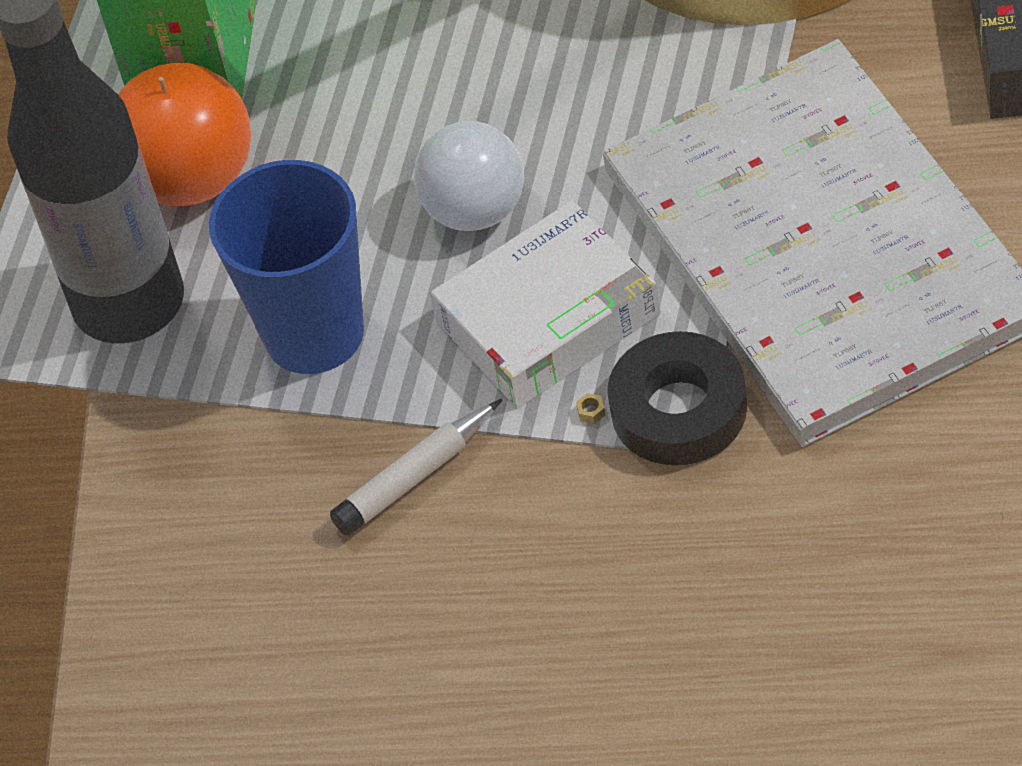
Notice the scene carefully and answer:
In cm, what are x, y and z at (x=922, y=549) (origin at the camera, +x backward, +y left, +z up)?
(-165.6, -19.6, -7.9)

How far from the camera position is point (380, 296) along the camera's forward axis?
5.846 feet

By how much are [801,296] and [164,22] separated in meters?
0.36

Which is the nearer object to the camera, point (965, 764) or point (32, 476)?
point (965, 764)

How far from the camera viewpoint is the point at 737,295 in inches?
68.32

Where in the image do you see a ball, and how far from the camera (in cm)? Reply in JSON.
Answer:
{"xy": [468, 176], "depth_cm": 175.6}

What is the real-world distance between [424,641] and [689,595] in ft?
0.42

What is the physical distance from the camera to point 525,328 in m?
1.73

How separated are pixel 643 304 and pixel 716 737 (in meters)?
0.24

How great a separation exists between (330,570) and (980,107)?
424mm

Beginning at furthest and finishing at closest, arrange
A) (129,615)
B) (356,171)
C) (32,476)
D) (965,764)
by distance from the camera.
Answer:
(32,476)
(356,171)
(129,615)
(965,764)

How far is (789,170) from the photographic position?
1778mm

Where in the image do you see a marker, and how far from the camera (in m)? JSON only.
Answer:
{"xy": [408, 471], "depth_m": 1.699}

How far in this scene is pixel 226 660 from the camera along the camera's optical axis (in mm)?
1667

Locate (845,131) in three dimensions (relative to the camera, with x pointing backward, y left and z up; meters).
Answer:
(-1.788, -0.172, 0.130)

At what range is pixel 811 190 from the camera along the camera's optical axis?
5.803 feet

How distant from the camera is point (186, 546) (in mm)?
1708

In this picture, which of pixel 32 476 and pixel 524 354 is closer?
pixel 524 354

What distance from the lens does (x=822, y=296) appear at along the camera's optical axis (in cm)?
172.9
